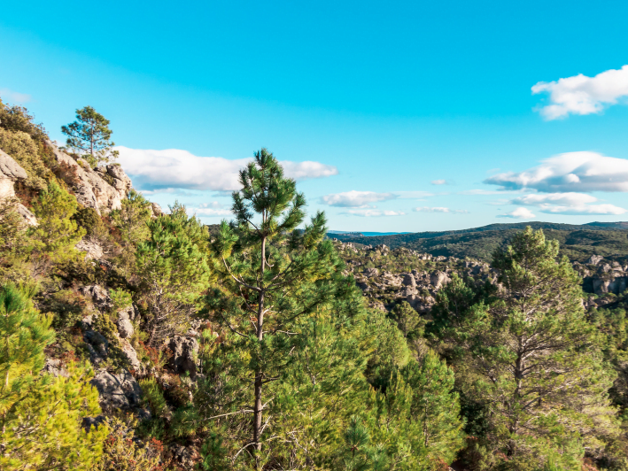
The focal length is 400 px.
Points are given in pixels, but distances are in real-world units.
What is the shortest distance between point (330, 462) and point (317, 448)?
771mm

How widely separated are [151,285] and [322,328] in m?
9.71

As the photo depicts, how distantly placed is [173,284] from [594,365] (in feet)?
55.6

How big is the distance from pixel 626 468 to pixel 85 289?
82.1 ft

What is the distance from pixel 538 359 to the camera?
1520 centimetres

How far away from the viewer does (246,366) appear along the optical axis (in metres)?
10.6

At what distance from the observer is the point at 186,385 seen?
15.4m

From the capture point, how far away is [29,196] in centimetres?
2469

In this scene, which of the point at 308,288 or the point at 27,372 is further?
the point at 308,288

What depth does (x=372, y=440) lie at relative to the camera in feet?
32.6

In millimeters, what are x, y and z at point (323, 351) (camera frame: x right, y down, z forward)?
(369, 3015, 10344)

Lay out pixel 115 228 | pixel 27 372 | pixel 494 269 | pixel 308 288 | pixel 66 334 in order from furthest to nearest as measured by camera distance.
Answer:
pixel 115 228, pixel 494 269, pixel 66 334, pixel 308 288, pixel 27 372

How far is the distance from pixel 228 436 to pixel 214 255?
192 inches

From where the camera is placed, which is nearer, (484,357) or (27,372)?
(27,372)

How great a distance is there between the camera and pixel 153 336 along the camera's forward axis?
17.9m

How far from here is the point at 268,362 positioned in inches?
406

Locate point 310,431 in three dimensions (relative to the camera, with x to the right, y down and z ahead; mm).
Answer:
(24, 5118, 10366)

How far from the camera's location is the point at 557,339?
1439cm

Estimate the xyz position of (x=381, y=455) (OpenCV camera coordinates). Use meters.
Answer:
(1.49, 4.68, 8.14)

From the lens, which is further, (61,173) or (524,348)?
(61,173)

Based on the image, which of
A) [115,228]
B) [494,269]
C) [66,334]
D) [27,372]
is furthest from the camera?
[115,228]

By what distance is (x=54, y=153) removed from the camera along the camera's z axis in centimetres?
3179

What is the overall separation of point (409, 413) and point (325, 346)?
5322 millimetres
